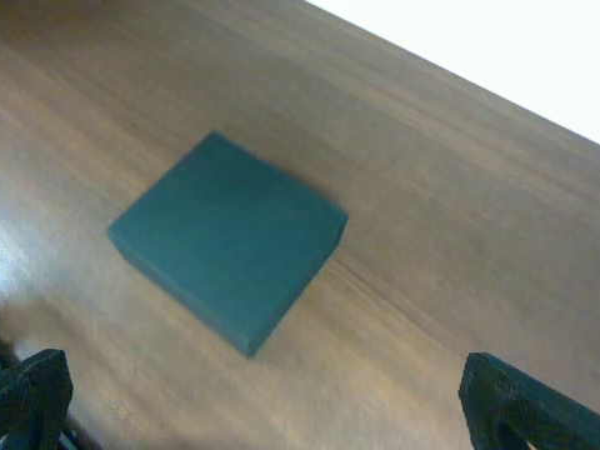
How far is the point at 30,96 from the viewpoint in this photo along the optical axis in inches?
24.39

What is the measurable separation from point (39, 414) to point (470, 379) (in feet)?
0.31

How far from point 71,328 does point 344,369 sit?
1.060ft

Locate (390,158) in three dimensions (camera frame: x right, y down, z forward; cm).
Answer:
(13.1, -9.8, 60.6)

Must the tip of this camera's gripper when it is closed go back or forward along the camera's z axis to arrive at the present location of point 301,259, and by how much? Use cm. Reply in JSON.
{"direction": "forward", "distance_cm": 33.7}

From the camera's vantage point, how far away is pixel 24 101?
0.61 m

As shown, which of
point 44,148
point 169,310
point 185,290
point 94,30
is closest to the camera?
point 185,290

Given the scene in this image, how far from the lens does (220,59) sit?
2.233 ft

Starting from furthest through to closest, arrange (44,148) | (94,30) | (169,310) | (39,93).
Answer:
(94,30)
(39,93)
(44,148)
(169,310)

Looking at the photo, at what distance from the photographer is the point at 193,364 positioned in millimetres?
452

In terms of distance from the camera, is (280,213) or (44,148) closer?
(280,213)

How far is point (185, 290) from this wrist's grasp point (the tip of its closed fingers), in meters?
0.33

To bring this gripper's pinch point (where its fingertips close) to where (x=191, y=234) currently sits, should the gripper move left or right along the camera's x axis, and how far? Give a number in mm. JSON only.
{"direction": "left", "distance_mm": 110}

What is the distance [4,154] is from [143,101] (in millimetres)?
220

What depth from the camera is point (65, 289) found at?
1.575ft

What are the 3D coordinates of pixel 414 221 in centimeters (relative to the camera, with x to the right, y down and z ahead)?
(15.2, -0.4, 55.8)

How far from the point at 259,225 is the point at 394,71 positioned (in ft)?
1.33

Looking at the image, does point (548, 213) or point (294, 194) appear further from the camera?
point (548, 213)

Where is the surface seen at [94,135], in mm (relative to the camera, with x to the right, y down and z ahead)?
(-313, -136, 591)

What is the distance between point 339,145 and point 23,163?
0.47m

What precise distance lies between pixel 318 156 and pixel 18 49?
566mm

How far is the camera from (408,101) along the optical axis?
0.66 meters

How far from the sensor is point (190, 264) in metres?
0.42

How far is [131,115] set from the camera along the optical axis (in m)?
0.61

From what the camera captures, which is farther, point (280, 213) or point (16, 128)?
point (16, 128)

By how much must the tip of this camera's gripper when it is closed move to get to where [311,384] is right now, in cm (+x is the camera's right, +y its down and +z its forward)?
(2.1, 14.2, 35.8)

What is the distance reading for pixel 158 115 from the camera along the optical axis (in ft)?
2.02
